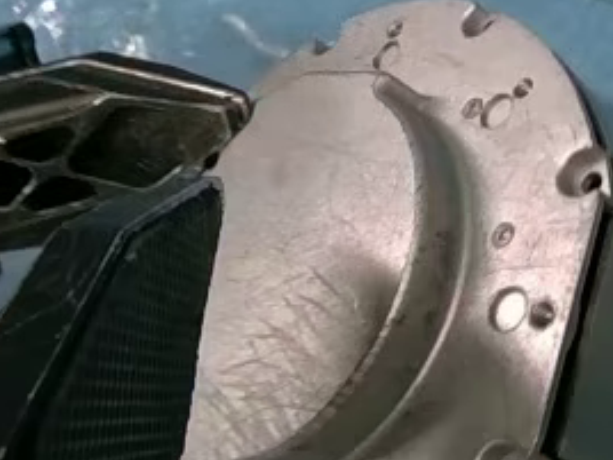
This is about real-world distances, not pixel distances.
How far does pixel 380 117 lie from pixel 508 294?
1.27 inches

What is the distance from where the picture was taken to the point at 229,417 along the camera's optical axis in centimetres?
12.4

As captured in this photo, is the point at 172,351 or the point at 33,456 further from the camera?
the point at 172,351

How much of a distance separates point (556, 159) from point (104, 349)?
0.06m

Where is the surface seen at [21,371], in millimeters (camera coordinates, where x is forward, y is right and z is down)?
(68, -20, 10)

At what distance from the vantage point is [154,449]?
8.6 cm

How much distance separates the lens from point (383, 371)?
4.41 inches

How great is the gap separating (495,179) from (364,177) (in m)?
0.02

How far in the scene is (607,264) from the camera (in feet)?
0.32

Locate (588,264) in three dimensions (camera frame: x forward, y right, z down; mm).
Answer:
(98, 31, 4)

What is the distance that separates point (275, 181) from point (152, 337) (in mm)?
52

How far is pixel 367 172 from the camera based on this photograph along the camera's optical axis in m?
0.12

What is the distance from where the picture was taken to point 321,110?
0.13 m

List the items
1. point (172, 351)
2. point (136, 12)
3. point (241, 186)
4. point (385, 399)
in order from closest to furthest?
1. point (172, 351)
2. point (385, 399)
3. point (241, 186)
4. point (136, 12)

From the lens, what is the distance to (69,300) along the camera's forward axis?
7.3 centimetres

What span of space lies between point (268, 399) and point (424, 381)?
2.1 cm

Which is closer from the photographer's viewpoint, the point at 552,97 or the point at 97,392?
the point at 97,392

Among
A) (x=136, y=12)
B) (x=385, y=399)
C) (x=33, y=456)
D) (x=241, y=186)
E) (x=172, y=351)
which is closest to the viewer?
(x=33, y=456)

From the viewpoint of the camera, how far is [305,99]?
134 millimetres

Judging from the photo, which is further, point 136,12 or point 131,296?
point 136,12

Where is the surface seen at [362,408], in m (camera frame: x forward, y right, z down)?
(0.113, 0.007, 0.021)

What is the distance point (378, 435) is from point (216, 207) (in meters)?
0.04

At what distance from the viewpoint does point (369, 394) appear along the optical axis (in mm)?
113
